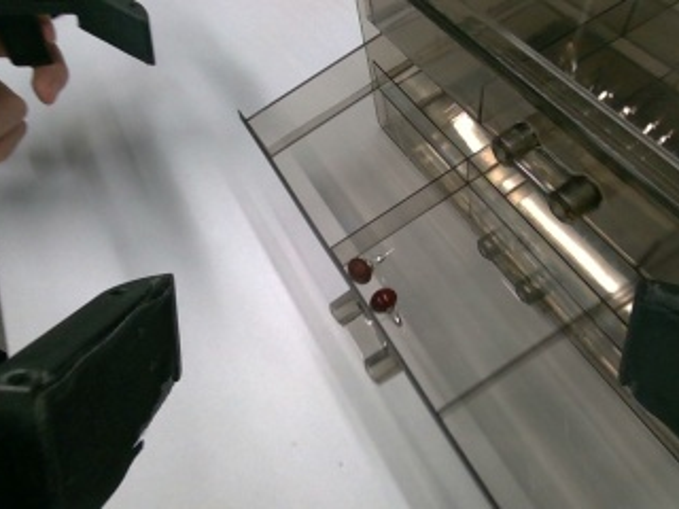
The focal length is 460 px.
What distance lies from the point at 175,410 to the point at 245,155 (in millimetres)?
150

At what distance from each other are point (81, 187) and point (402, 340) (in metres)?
0.232

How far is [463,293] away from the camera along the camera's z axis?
0.698 ft

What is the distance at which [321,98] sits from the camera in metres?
0.215

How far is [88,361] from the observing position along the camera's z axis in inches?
2.40

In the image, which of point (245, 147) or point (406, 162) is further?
point (245, 147)

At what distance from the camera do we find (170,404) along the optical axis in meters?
0.221

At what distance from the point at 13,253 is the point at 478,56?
0.953 ft

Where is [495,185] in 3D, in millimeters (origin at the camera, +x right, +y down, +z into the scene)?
(60, -27, 177)

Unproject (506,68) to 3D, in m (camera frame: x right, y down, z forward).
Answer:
(0.049, -0.054, 0.133)

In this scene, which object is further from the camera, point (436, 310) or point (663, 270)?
point (436, 310)

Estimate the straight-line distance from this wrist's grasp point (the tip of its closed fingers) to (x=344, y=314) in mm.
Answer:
60

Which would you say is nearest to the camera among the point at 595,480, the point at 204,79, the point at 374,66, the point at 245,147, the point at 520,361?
the point at 595,480

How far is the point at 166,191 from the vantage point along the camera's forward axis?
284mm

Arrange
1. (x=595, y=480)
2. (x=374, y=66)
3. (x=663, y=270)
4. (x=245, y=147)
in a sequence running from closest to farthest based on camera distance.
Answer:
(x=663, y=270), (x=595, y=480), (x=374, y=66), (x=245, y=147)

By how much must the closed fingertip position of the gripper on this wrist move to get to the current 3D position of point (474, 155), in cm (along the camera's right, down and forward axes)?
(4.1, -4.5, 6.8)

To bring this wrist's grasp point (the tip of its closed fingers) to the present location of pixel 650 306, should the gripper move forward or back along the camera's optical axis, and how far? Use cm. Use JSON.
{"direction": "back", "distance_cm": 3.6}

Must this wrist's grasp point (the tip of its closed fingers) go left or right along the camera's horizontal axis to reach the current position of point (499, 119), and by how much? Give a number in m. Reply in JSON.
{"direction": "right", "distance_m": 0.042}

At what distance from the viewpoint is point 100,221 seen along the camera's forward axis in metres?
0.285

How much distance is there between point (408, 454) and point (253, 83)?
24.7 cm

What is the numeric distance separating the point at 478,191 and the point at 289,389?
4.78 inches

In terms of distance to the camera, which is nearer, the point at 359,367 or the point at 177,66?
the point at 359,367

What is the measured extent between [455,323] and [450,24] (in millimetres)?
123

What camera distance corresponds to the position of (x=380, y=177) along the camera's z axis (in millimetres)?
253

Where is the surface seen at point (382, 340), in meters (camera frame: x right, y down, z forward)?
(0.015, 0.029, 0.158)

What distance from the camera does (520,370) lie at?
192 mm

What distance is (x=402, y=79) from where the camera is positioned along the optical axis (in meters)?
0.206
